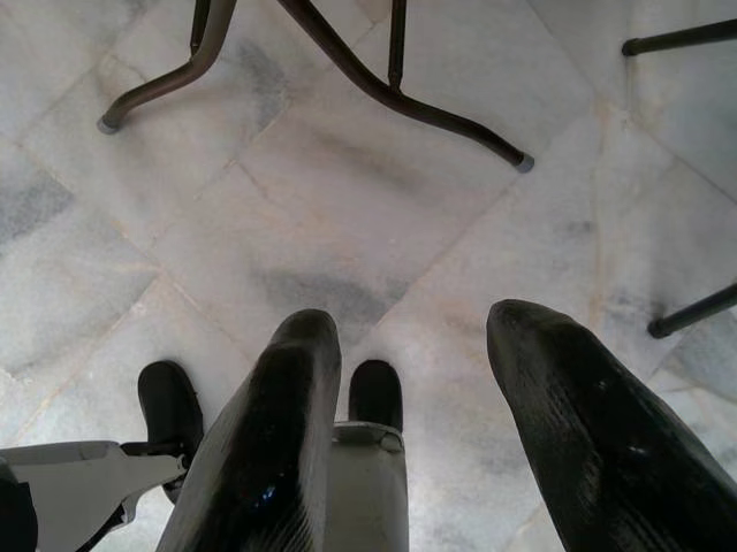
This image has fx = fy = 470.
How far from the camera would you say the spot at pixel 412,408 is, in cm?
Maybe 62.0 centimeters.
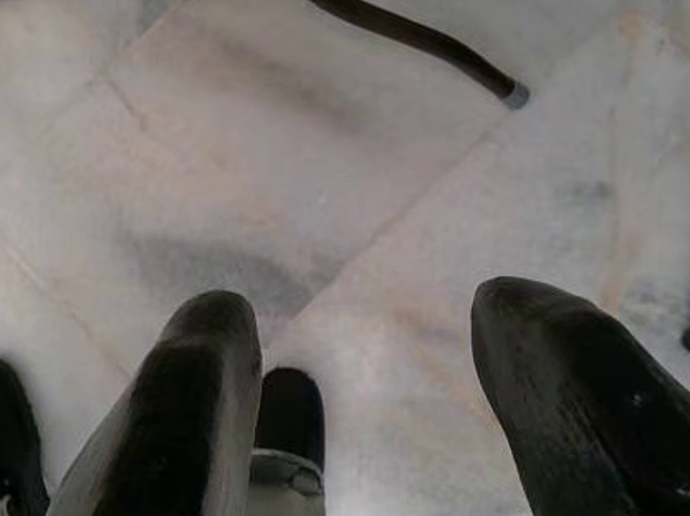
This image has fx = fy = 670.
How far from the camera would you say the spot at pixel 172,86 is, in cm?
Maybe 65.5 centimeters.
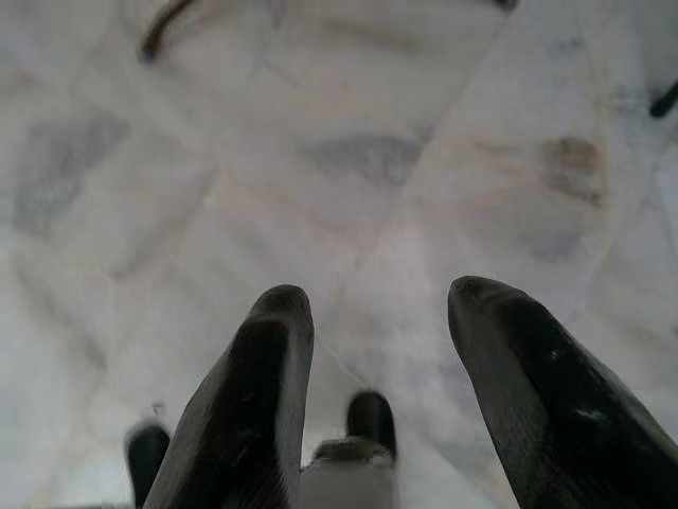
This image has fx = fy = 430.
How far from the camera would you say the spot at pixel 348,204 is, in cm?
Maybe 66.7 centimeters.
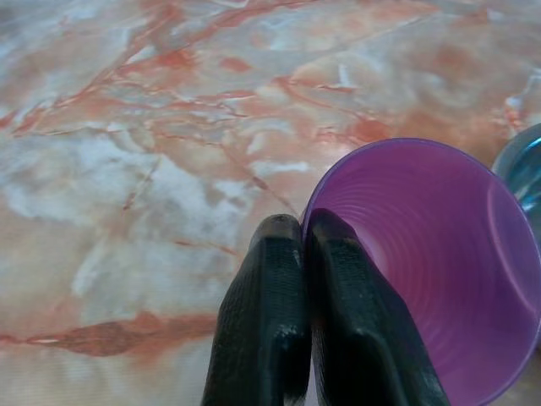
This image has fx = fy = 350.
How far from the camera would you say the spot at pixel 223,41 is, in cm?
Maybe 29.9 centimeters.
